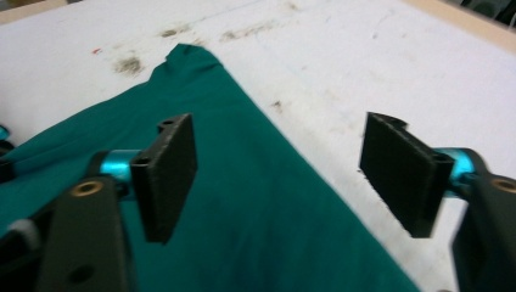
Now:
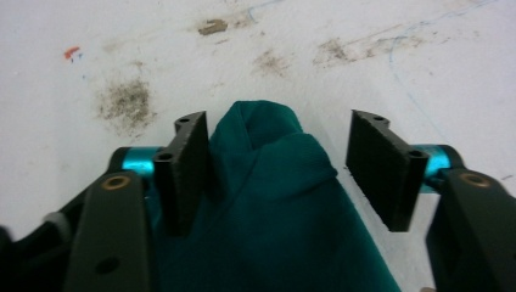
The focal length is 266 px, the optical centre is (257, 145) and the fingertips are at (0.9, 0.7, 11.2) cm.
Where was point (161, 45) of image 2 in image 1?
[143, 43]
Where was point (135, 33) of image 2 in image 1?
[129, 40]
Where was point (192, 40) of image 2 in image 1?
[159, 40]
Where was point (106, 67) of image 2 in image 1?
[116, 54]
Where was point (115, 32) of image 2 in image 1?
[118, 40]
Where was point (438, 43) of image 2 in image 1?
[279, 27]
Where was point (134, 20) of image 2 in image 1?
[127, 35]
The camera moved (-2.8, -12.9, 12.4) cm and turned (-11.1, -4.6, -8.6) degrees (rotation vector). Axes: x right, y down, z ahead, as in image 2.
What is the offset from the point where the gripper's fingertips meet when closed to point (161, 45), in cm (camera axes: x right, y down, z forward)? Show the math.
In image 1: (143, 43)
Lens distortion: small
With the camera's turn undone = (143, 43) rotated by (11.1, 4.6, 8.6) degrees = (178, -34)
Parallax in y = -34 - 45 = -79 px
Pixels from centre = -34 - 145 = -179 px
Depth = (focal length · move down - pixels from centre · move ahead) / parallax = (266 · (-12.9) - (-179) · 12.4) / (-79) = (-3431.4 - (-2219.6)) / (-79) = -1211.8 / (-79) = 15.3 cm
Right of the camera = (x - centre x) · depth / focal length = (161 - 257) · 15.3 / 266 = -5.5 cm
Down from the camera = (y - centre y) · depth / focal length = (45 - 145) · 15.3 / 266 = -5.8 cm
Offset = (right, down, depth) - fingertips = (-5.5, -5.8, 15.3) - (0.9, 0.7, 11.2) = (-6.4, -6.5, 4.1) cm
Would the fingertips close on that exact spot? no
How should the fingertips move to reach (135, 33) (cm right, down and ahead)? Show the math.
In image 1: (129, 40)
Lens distortion: small
With the camera's turn undone = (129, 40) rotated by (11.1, 4.6, 8.6) degrees = (164, -39)
Parallax in y = -39 - 33 = -72 px
Pixels from centre = -39 - 145 = -184 px
Depth = (focal length · move down - pixels from centre · move ahead) / parallax = (266 · (-12.9) - (-184) · 12.4) / (-72) = (-3431.4 - (-2281.6)) / (-72) = -1149.8 / (-72) = 16.0 cm
Right of the camera = (x - centre x) · depth / focal length = (135 - 257) · 16.0 / 266 = -7.3 cm
Down from the camera = (y - centre y) · depth / focal length = (33 - 145) · 16.0 / 266 = -6.7 cm
Offset = (right, down, depth) - fingertips = (-7.3, -6.7, 16.0) - (0.9, 0.7, 11.2) = (-8.2, -7.4, 4.8) cm
Would the fingertips close on that exact spot? no
